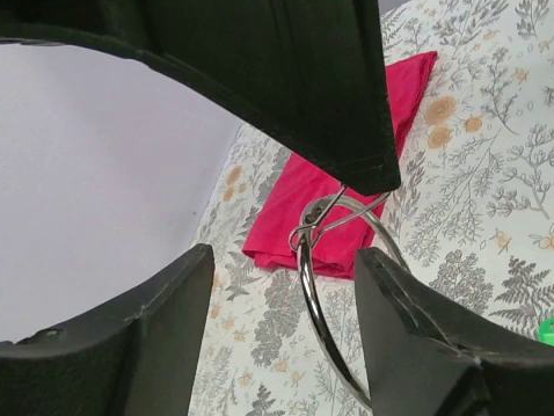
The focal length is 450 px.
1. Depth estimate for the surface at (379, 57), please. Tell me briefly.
Depth: 11.5 cm.
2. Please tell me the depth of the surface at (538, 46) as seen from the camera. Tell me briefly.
Close to 45.1 cm.
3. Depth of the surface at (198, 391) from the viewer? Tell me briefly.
Roughly 58.5 cm.
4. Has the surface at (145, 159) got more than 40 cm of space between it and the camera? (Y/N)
Y
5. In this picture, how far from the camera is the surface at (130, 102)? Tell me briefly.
Somewhere near 79.3 cm.
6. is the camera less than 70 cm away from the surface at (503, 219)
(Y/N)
Y
